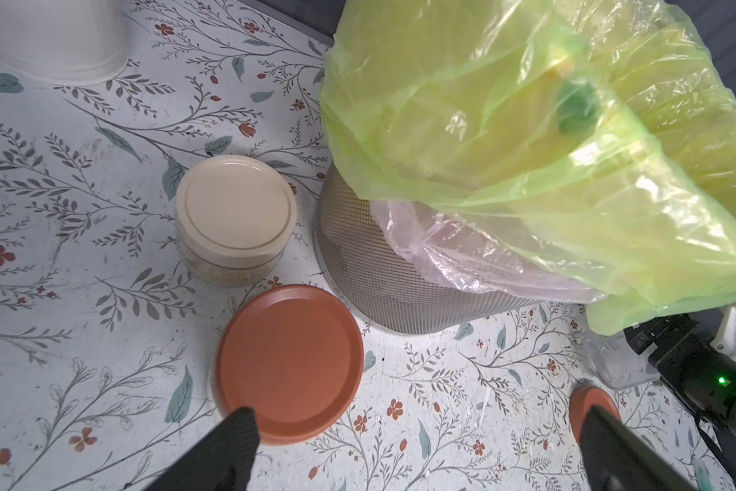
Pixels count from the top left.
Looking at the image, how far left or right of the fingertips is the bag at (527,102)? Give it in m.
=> 0.036 m right.
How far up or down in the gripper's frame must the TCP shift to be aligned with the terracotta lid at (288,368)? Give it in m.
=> 0.055 m down.
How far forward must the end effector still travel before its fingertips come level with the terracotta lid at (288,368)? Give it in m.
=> 0.070 m.
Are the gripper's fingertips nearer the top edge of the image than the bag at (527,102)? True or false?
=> False.
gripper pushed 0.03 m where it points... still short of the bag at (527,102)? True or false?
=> True.
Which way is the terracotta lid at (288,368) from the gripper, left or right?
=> Left.
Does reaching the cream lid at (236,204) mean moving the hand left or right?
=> Left.
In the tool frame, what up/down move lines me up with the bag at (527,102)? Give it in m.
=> 0.076 m up.
